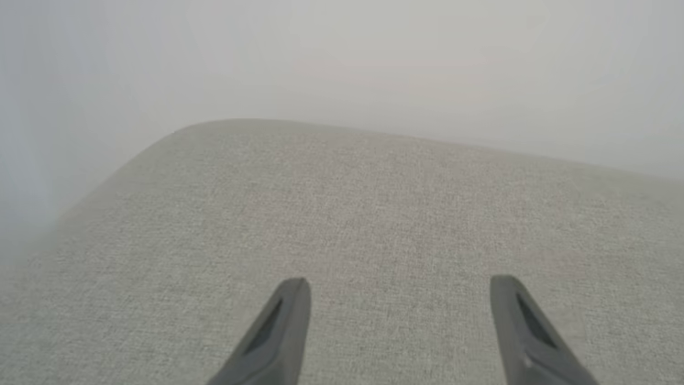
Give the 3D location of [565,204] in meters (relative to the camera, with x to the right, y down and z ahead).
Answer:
(0.162, 0.009, 0.312)

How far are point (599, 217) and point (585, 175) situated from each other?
58 millimetres

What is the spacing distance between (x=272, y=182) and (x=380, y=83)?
269 millimetres

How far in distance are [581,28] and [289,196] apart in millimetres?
390

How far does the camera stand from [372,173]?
14.17 inches

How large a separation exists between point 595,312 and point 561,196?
11.1cm

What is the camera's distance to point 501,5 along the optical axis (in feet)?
1.619

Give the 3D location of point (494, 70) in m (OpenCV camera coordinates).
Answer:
(0.182, -0.147, 0.532)

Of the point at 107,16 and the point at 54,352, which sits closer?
the point at 54,352

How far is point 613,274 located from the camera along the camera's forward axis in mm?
254

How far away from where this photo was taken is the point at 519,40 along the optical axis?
509 millimetres

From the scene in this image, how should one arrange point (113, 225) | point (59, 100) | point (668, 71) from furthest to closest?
point (59, 100) > point (668, 71) > point (113, 225)

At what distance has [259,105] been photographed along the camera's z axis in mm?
622

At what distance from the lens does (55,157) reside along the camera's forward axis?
739 mm

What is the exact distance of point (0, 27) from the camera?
0.641 meters

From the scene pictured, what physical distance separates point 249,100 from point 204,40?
0.086 m

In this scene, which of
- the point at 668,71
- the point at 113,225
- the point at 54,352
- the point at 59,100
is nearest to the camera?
the point at 54,352

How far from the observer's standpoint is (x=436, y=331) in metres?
0.228

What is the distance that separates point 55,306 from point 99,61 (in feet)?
1.552

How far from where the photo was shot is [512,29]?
1.655 feet

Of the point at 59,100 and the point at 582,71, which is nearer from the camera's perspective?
the point at 582,71

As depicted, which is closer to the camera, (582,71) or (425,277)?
(425,277)

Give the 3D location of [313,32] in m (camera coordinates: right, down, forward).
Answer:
(-0.033, -0.188, 0.556)
